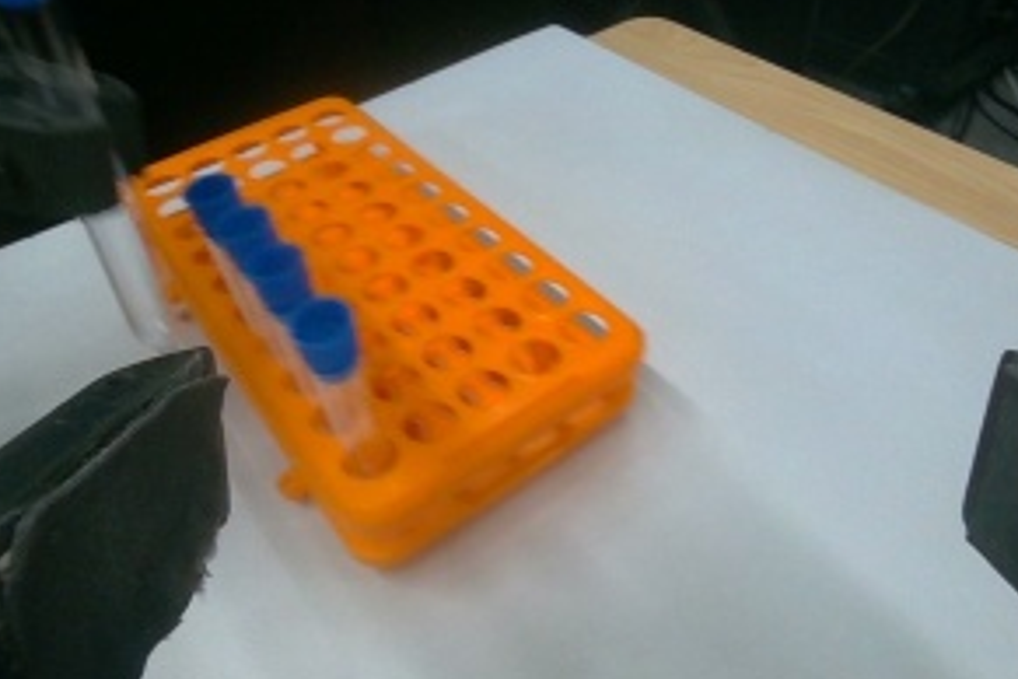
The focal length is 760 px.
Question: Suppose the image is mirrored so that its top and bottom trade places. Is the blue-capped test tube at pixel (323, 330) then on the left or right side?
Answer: left

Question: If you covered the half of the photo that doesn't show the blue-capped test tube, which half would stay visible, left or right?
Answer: left

